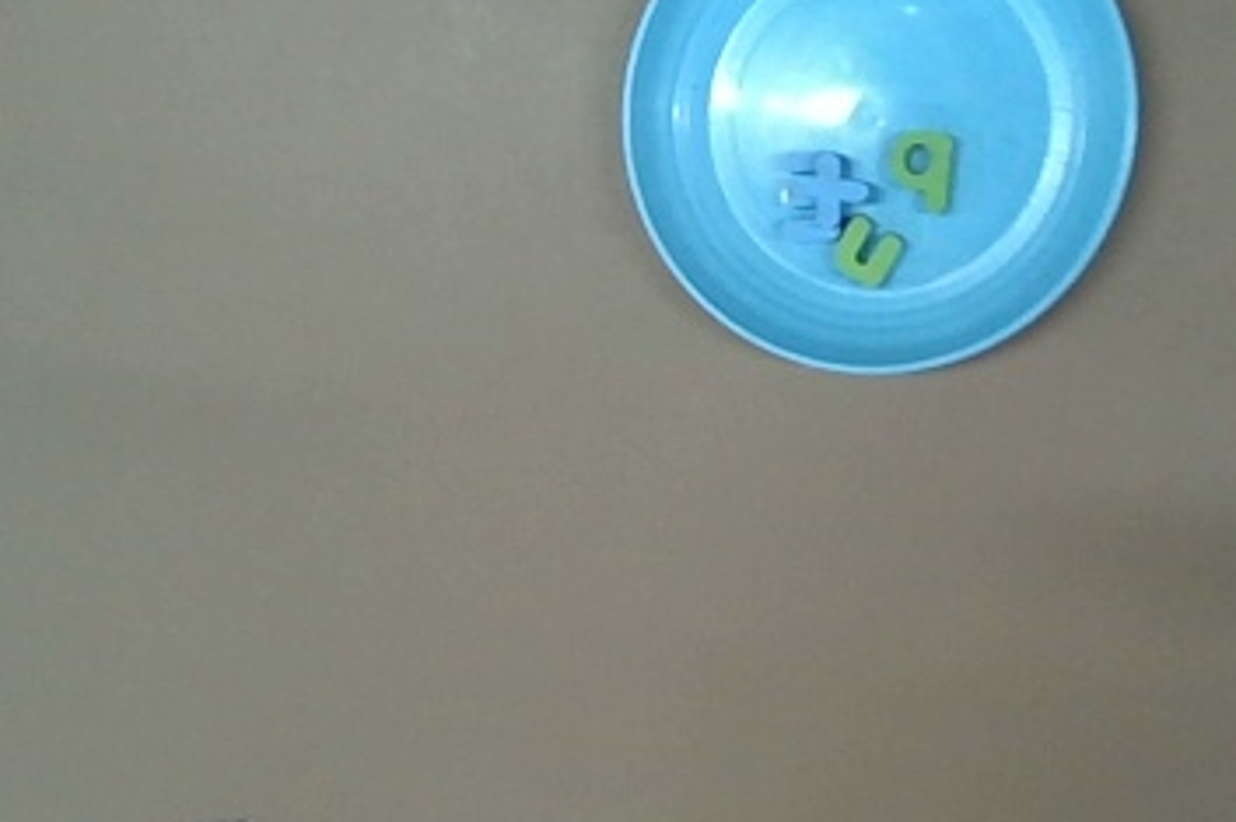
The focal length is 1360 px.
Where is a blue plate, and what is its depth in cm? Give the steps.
Pixel: (975, 1)
Edge pixels: (625, 113), (1139, 113)
Size in pixels = 1139 − 625 = 514 px
Physical size ≈ 20.0 cm
Distance from the camera = focal length × physical size / size in pixels = 1360 × 20.0 / 514 = 52.9 cm
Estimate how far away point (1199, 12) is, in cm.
52.0
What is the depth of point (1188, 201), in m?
0.532
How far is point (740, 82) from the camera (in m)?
0.550
